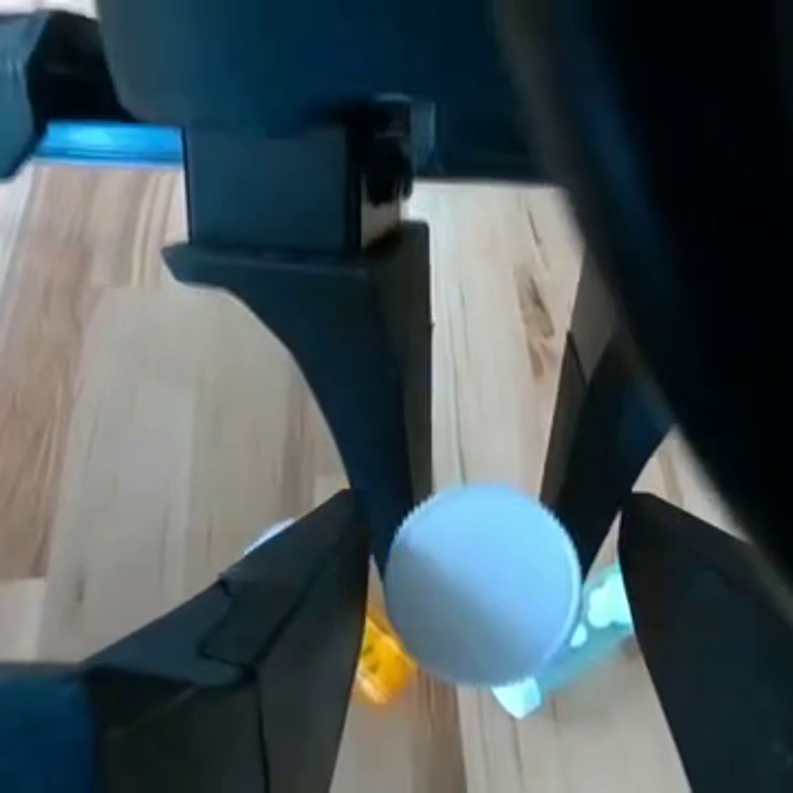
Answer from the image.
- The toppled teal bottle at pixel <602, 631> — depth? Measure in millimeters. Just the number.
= 239
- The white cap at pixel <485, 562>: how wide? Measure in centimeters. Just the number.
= 2.5
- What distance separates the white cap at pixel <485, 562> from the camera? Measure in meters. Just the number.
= 0.091
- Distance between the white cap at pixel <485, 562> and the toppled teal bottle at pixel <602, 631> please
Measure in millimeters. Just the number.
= 166
